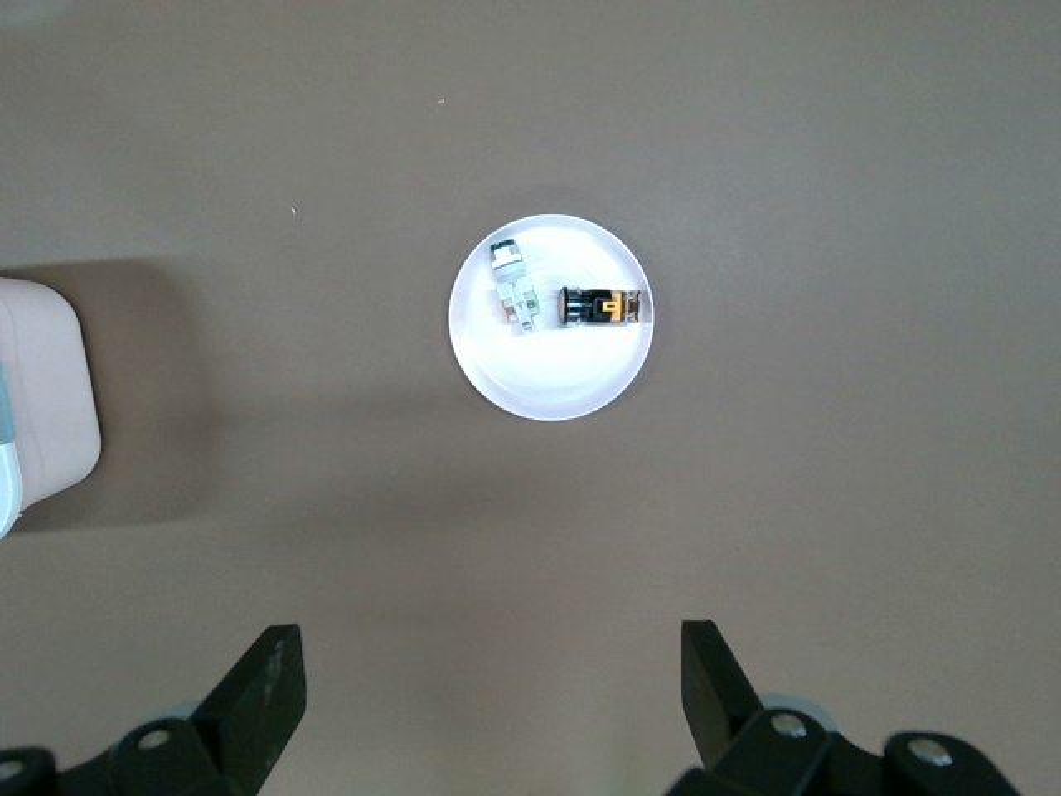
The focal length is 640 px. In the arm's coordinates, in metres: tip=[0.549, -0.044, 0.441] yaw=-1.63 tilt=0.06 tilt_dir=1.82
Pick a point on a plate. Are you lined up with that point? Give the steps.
Plate: at (557, 372)
Where the gripper would land: (546, 401)
Offset right in the picture ≈ 0.011 m
Offset up in the picture ≈ 0.027 m
Picture right, in the arm's axes = (cos(yaw), sin(yaw)) = (cos(-1.63), sin(-1.63)) = (-0.059, -0.998)
Picture up, in the arm's axes = (-sin(yaw), cos(yaw)) = (0.998, -0.059)
Move = offset right × picture right + offset up × picture up = 0.011 × (-0.059, -0.998) + 0.027 × (0.998, -0.059) = (0.026, -0.013) m
New position = tip + move = (0.549, -0.044) + (0.026, -0.013) = (0.575, -0.057) m
Distance to move = √(0.026² + (-0.013)²) = 0.029 m
Lined up (within 0.02 m)? 0.029 ≥ 0.02, so no
